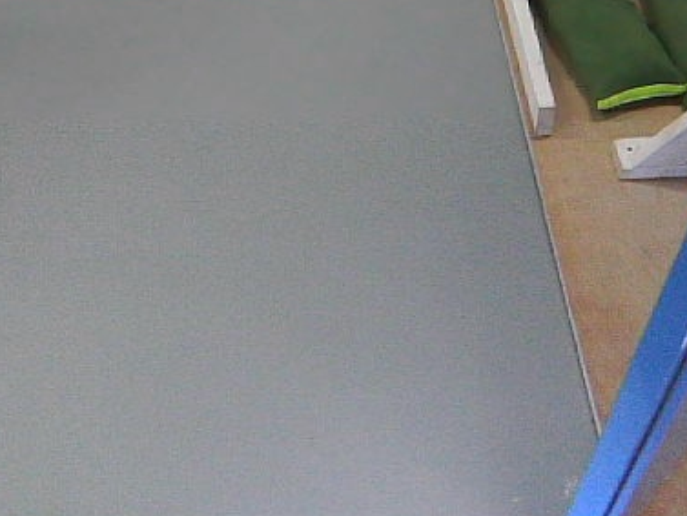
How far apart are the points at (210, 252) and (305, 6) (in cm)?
72.0
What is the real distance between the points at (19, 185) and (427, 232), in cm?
81.2
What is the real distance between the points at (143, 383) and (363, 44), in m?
0.884
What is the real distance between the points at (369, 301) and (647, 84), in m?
0.732
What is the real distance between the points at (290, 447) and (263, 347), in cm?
18.3
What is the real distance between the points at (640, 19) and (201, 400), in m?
1.231
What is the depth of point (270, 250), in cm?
160.9
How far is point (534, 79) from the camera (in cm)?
176.8
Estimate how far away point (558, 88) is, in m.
1.847
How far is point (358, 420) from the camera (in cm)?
139.9
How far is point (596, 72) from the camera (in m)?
1.793
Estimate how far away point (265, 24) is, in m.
2.022
